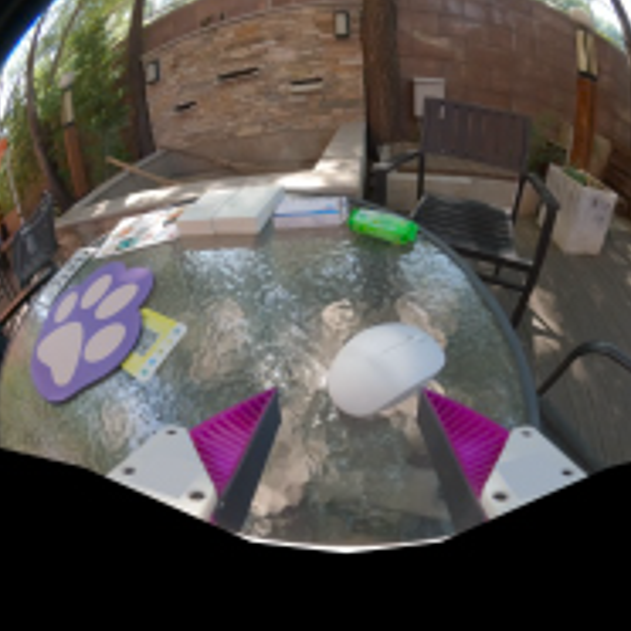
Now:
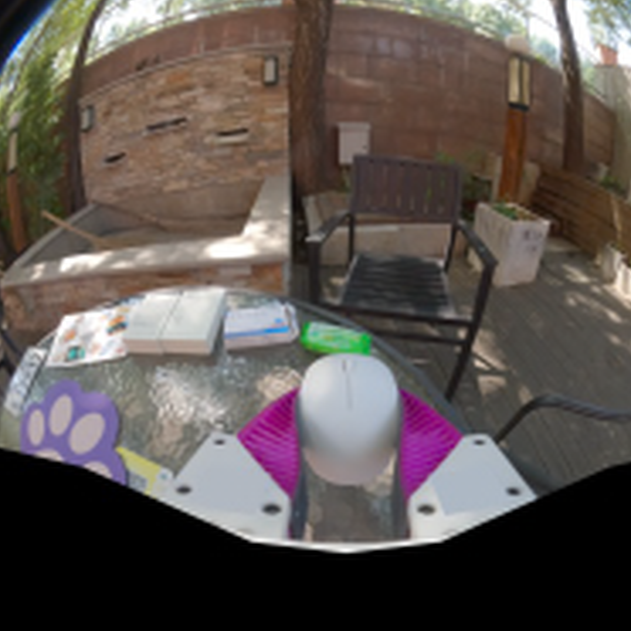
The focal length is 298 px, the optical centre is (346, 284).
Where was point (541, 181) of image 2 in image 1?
[612, 158]
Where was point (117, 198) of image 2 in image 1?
[187, 143]
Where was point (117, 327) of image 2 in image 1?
[173, 220]
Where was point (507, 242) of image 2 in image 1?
[575, 207]
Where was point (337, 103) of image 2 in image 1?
[411, 58]
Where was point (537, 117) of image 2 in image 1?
[608, 93]
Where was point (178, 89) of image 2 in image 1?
[247, 42]
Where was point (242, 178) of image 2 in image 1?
[317, 124]
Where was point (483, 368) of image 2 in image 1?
[540, 328]
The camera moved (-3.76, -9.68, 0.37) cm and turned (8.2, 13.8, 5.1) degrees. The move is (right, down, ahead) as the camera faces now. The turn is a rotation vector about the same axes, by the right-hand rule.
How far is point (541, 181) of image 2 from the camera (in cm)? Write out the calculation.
In image 1: (612, 158)
Lens distortion: too large to triangulate
Depth ≈ 327.2 cm
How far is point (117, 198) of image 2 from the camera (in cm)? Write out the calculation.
In image 1: (187, 143)
Lens distortion: too large to triangulate
Depth ≈ 251.1 cm
